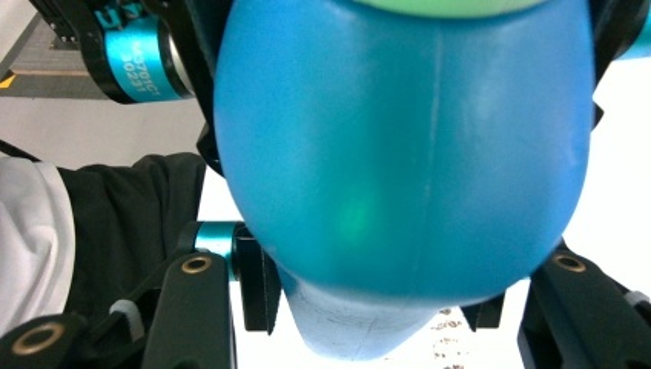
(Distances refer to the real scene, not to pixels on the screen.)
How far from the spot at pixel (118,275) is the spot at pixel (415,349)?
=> 28.7 centimeters
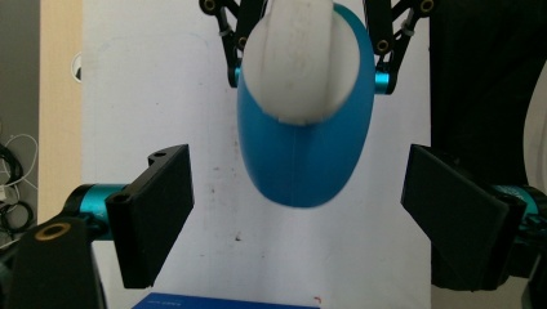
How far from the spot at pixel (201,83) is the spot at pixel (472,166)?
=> 38.7 centimeters
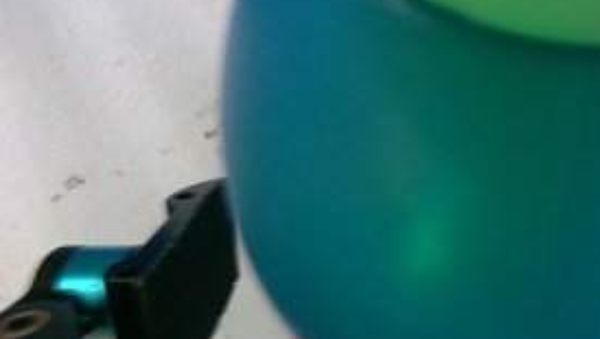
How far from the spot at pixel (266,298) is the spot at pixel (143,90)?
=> 12.1 centimeters
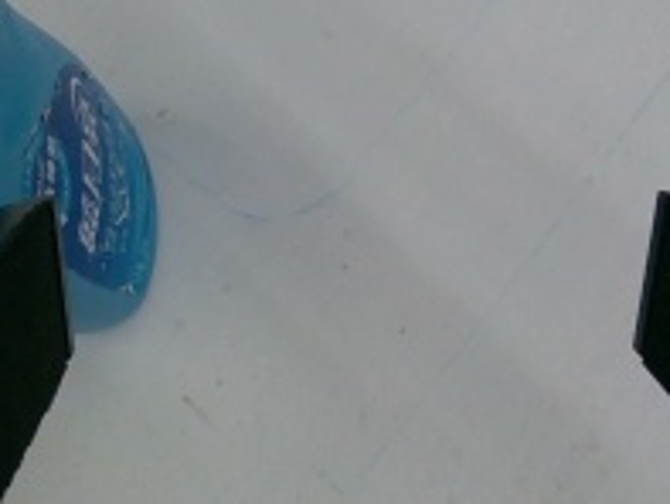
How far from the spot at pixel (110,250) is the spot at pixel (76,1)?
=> 13.7 centimeters
